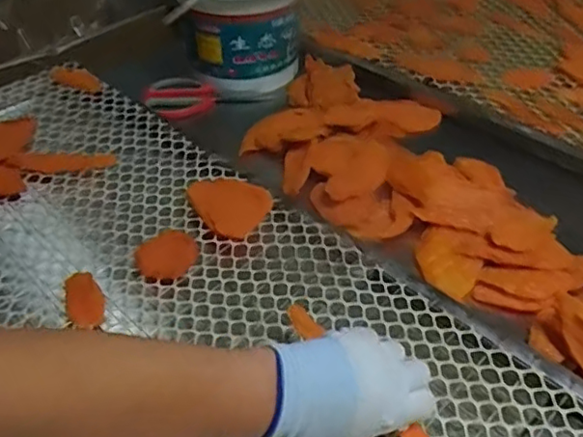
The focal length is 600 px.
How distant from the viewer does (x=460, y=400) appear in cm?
49.5

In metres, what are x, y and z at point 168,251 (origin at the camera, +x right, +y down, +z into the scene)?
(-0.128, 0.034, 0.623)

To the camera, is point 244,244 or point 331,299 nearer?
point 331,299

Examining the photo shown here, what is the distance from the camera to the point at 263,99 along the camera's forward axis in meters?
0.878

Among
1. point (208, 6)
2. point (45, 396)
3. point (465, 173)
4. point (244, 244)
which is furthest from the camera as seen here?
point (208, 6)

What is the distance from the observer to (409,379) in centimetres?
44.6

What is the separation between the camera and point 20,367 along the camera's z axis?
0.955 feet

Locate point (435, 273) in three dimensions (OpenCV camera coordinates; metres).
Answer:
(0.144, 0.055, 0.600)

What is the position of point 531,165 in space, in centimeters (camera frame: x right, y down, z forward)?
(29.6, -6.5, 73.7)

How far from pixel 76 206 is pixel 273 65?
1.110ft

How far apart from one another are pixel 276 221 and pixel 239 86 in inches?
10.89

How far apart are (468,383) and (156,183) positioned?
15.96 inches

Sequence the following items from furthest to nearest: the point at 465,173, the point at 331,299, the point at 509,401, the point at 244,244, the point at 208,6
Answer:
the point at 208,6 → the point at 465,173 → the point at 244,244 → the point at 331,299 → the point at 509,401

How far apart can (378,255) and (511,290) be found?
131mm

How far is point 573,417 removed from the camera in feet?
1.563

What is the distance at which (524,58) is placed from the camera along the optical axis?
866 millimetres

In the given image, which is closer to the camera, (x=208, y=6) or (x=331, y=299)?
(x=331, y=299)

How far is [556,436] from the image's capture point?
46.7 centimetres

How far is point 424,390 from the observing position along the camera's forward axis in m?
0.456

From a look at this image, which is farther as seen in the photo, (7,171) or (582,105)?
(582,105)

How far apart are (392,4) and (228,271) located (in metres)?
0.630

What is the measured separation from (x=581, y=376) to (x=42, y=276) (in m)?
0.519

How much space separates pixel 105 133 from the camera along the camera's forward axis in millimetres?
763
